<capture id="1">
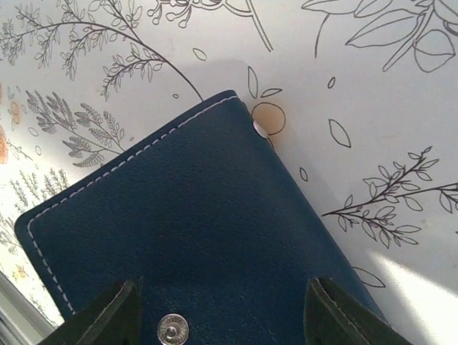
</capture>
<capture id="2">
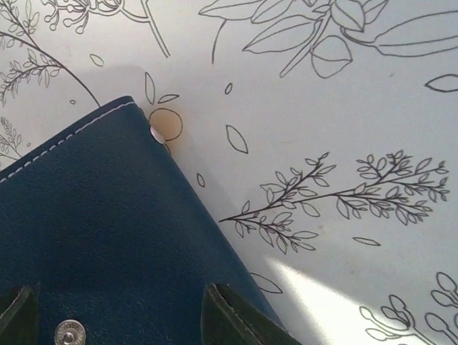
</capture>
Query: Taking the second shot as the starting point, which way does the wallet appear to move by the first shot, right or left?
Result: right
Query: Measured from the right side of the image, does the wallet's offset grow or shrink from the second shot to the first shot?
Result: shrink
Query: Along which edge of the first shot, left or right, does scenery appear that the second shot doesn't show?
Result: left
